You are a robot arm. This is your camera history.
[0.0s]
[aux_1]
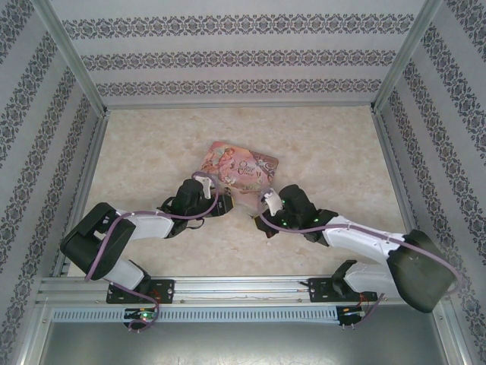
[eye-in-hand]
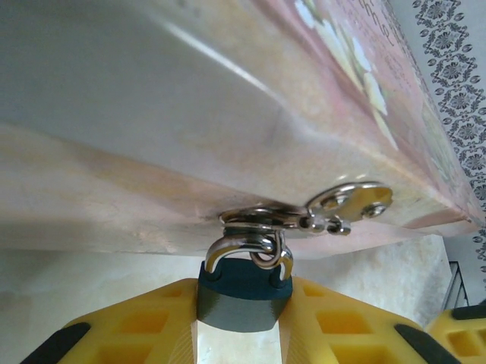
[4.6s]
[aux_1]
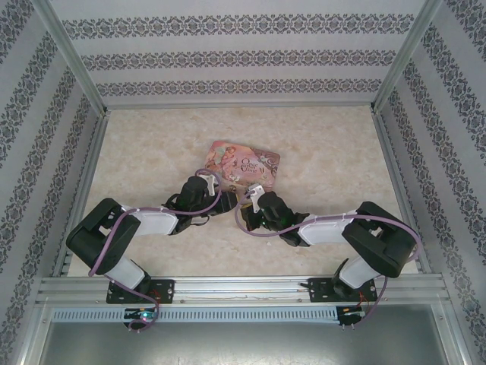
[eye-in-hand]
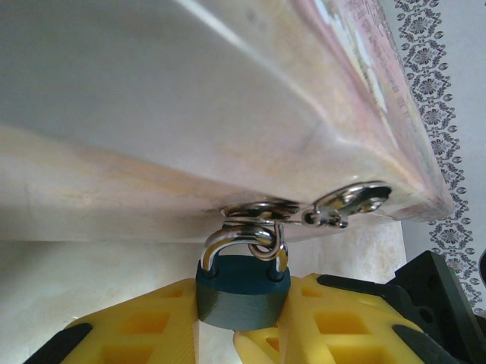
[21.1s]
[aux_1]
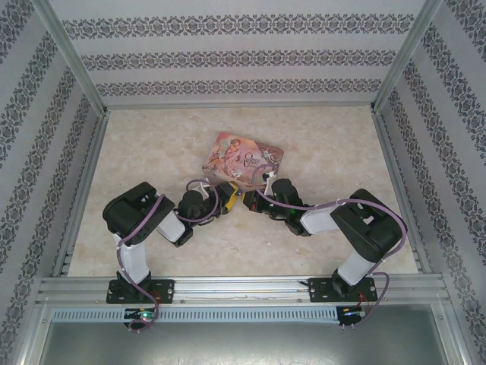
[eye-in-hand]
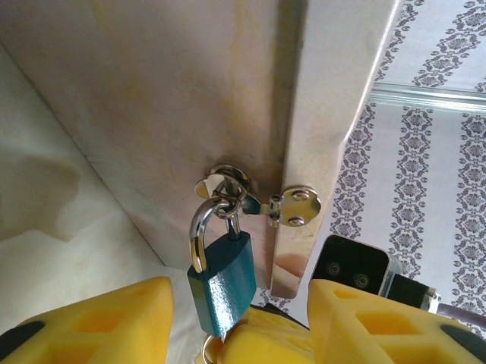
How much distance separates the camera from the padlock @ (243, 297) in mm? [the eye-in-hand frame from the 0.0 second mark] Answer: 75mm
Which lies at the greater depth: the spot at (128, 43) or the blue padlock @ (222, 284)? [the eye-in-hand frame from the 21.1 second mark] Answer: the blue padlock @ (222, 284)
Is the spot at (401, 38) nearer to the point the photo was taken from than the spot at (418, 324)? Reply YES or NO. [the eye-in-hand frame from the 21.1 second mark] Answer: NO
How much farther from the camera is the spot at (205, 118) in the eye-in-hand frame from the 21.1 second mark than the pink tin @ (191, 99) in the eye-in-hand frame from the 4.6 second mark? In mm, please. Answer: 30mm
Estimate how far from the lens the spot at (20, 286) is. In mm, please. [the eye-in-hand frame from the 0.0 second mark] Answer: 100mm
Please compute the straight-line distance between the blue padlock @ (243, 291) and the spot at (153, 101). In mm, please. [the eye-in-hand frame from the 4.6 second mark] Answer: 54mm
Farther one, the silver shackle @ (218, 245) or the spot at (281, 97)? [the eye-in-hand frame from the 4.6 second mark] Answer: the silver shackle @ (218, 245)
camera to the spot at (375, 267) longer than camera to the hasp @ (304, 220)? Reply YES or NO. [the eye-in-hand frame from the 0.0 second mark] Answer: YES
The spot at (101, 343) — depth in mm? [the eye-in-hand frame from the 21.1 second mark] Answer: 57mm
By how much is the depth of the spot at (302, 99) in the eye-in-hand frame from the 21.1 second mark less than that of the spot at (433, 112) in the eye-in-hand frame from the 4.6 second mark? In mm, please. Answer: 517mm
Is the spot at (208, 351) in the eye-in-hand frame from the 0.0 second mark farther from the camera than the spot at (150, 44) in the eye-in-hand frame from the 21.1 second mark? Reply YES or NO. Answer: YES
